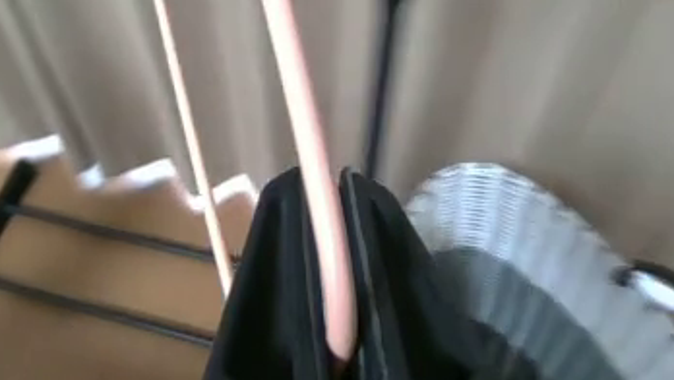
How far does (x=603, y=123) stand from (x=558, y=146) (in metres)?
0.075

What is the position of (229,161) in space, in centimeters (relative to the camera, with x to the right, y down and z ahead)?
(-20.3, -5.2, 117.4)

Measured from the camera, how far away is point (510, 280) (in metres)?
0.878

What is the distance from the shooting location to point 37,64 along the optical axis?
3.367ft

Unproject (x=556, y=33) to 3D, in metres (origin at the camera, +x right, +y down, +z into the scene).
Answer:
(0.276, -0.197, 0.835)

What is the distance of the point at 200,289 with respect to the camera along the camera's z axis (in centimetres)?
109.5

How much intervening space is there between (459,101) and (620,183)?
33.5 centimetres

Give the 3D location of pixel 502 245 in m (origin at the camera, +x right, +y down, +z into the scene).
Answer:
(0.216, 0.074, 0.852)

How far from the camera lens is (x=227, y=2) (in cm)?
86.7

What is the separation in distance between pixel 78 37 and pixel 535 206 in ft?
2.259

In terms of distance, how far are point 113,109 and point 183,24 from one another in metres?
0.278

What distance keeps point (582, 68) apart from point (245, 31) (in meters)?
0.466

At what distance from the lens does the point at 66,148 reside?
1.196 metres

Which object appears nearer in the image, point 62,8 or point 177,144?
point 62,8

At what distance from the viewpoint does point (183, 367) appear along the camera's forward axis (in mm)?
1022

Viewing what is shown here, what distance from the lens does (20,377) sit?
100.6 centimetres

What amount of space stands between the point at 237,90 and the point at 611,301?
0.620m

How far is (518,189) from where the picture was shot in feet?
2.528

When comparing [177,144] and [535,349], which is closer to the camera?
[535,349]

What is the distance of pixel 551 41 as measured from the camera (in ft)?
2.772
